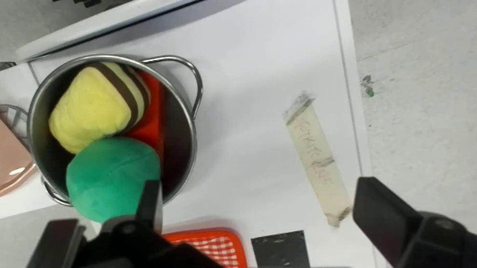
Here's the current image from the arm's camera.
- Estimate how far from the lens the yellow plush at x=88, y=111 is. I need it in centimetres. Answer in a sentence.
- Looking through the camera, the yellow plush at x=88, y=111 is about 23.4cm away.
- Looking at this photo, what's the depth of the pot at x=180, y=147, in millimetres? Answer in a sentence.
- The pot at x=180, y=147 is at a depth of 273mm.
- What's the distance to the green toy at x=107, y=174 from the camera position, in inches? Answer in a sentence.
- The estimated depth of the green toy at x=107, y=174 from the camera is 9.0in.
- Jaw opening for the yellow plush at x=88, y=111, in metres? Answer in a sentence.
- The yellow plush at x=88, y=111 is roughly 0.047m across.
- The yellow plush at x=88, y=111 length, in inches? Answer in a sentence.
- In real life, the yellow plush at x=88, y=111 is about 3.1in long.
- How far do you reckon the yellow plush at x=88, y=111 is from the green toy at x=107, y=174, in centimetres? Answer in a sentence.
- The direct distance between the yellow plush at x=88, y=111 and the green toy at x=107, y=174 works out to 4.3cm.
